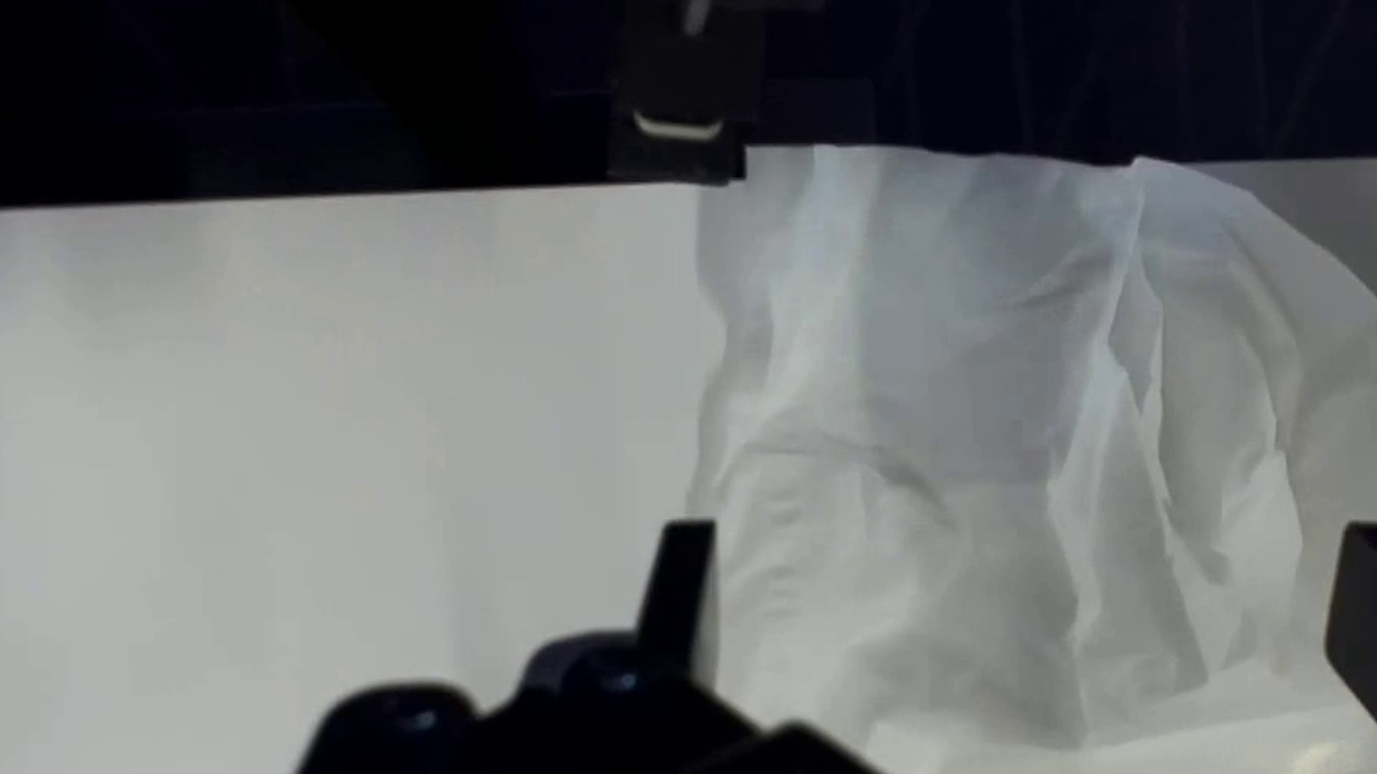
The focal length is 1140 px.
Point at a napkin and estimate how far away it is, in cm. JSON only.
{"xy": [970, 407], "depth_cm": 28.9}
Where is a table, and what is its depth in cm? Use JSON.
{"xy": [195, 495], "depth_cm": 26.4}
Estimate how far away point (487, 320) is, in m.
0.271
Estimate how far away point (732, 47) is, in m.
0.176
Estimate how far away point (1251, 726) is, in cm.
31.8
